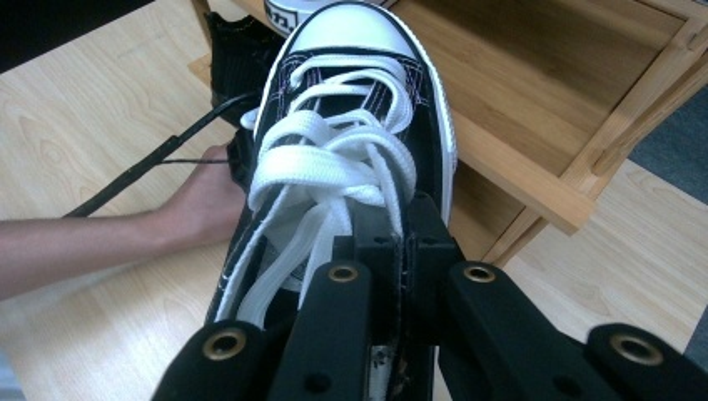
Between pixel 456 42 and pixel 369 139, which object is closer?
pixel 369 139

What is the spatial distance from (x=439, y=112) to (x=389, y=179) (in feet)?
0.185

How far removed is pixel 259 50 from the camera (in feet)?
1.190

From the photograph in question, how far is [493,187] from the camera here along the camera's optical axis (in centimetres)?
40.1

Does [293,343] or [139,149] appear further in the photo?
[139,149]

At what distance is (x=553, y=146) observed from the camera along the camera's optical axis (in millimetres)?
204

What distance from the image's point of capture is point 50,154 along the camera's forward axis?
427mm

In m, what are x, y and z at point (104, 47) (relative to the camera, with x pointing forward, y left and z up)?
(0.518, 0.358, 0.219)

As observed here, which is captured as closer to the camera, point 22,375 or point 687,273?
point 22,375

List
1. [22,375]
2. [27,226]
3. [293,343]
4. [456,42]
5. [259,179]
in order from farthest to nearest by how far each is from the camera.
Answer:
[22,375] → [27,226] → [456,42] → [259,179] → [293,343]

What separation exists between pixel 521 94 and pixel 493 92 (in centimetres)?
1.7

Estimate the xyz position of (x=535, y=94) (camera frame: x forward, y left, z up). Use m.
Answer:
(0.224, -0.113, 0.065)

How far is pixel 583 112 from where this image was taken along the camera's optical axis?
8.51 inches

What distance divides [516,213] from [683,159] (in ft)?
3.886

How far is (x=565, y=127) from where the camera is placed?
0.690ft

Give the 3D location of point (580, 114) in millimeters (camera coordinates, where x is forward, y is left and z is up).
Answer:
(215, -135, 51)

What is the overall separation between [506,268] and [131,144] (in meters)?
0.449

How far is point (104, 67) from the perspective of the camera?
1.635 feet

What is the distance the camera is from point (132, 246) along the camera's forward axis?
29.8 cm

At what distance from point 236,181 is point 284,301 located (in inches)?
8.17

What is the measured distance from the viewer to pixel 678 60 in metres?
0.234

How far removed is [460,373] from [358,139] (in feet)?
0.202

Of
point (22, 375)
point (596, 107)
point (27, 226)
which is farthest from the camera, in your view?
point (22, 375)
